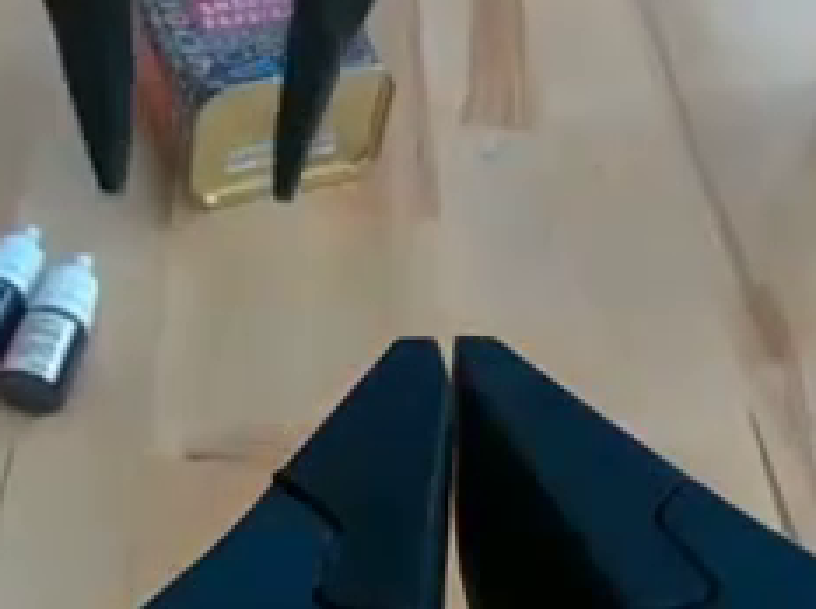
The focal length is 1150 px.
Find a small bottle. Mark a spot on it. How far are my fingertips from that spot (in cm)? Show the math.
Where the fingertips would meet: at (472, 397), depth ≈ 10.9 cm
Small bottle: at (43, 351), depth ≈ 29.1 cm
Forward = object depth - fingertip depth = 29.1 - 10.9 = 18.2 cm
Right of the fingertips ≈ -9.2 cm
Down from the fingertips ≈ 1.9 cm
Distance = √(forward² + right² + down²) = √(18.2² + (-9.2)² + 1.9²) = 20.5 cm
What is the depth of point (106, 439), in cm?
29.9
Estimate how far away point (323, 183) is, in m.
0.375
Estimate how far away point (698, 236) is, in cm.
38.8
